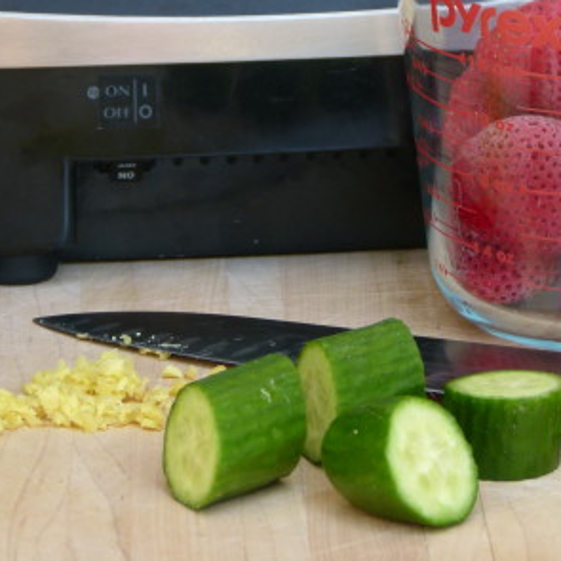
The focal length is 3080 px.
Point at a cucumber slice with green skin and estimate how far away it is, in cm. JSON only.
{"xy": [234, 432], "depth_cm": 77.0}
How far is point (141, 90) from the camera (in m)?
0.911
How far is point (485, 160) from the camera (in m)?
0.848
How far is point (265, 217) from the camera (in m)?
0.937
